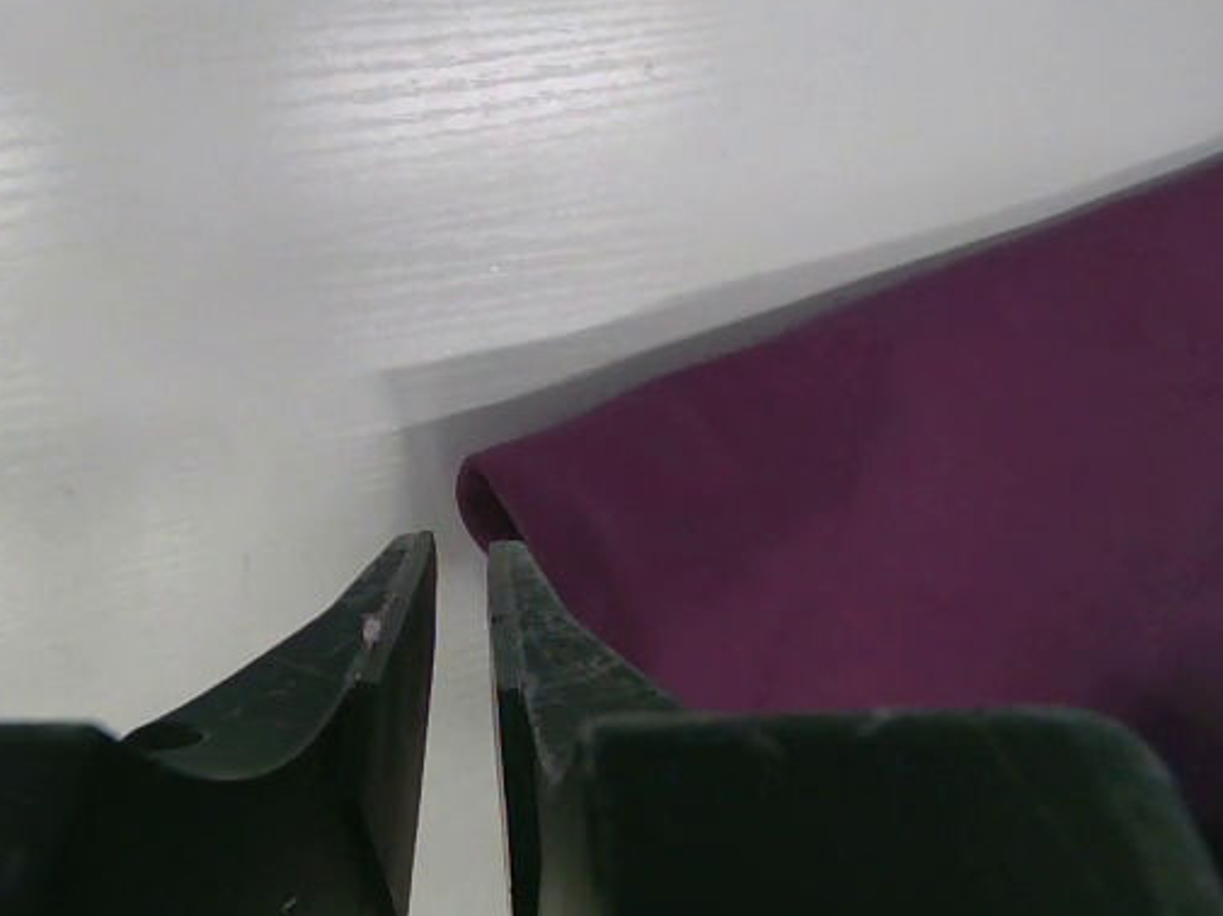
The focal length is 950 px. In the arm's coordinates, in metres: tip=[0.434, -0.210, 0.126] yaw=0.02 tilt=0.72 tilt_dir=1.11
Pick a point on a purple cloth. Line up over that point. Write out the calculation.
Purple cloth: at (977, 490)
Where the gripper would land: (316, 413)
Offset right in the picture ≈ 0.214 m
Offset up in the picture ≈ -0.041 m
Picture right, in the arm's axes = (cos(yaw), sin(yaw)) = (cos(0.02), sin(0.02)) = (1.000, 0.020)
Picture up, in the arm's axes = (-sin(yaw), cos(yaw)) = (-0.020, 1.000)
Move = offset right * picture right + offset up * picture up = 0.214 * (1.000, 0.020) + (-0.041) * (-0.020, 1.000) = (0.215, -0.037) m
Goal = tip + move = (0.434, -0.210) + (0.215, -0.037) = (0.649, -0.247) m
Length of the move = sqrt(0.215^2 + (-0.037)^2) = 0.218 m
Already lined up (within 0.02 m)? 0.218 >= 0.02, so no
